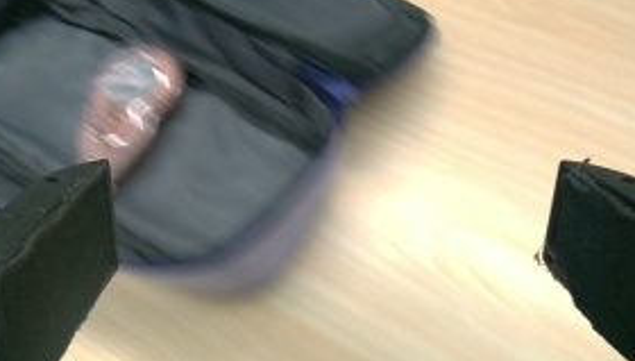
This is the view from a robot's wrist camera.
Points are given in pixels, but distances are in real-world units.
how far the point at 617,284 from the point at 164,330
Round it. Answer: Approximately 0.17 m.
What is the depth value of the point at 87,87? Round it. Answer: Approximately 0.26 m.
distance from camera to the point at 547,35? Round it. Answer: Approximately 0.30 m.
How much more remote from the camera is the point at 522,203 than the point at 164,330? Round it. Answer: Approximately 0.04 m.
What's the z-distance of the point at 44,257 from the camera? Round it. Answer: Approximately 0.07 m.
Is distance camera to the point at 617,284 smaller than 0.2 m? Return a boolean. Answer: True
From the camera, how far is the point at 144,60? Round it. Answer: Approximately 0.26 m.
